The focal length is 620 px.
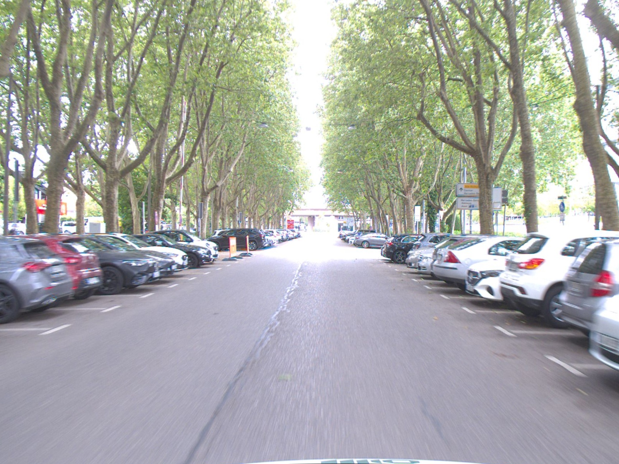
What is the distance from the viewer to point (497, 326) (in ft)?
32.7

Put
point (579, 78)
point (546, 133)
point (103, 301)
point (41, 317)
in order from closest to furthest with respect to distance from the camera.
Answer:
point (41, 317)
point (103, 301)
point (579, 78)
point (546, 133)

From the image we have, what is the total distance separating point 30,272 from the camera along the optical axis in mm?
10741

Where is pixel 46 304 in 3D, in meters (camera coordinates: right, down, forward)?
(-4.47, 1.17, 10.85)

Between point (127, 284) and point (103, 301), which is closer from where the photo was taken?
point (103, 301)

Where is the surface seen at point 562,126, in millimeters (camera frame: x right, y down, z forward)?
(20847, -8321, 50541)

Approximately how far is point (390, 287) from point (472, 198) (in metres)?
20.0

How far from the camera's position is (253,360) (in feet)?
23.5

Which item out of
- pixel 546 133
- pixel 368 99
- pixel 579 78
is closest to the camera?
pixel 579 78

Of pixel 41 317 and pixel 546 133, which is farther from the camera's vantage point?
pixel 546 133

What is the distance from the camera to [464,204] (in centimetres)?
3557

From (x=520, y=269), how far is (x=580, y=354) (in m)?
3.29

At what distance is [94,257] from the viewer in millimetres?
13737

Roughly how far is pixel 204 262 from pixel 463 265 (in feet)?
42.7

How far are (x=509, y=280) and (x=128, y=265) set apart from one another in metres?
9.00

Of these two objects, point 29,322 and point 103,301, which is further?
point 103,301

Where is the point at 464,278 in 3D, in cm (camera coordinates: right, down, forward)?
(385, 110, 1537)

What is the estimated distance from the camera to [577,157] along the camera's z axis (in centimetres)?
5281

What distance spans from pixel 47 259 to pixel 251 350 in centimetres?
518

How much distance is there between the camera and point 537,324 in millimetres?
10261

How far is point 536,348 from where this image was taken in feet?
26.6

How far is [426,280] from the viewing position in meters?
20.0

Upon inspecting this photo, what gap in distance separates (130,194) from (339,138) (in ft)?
69.9
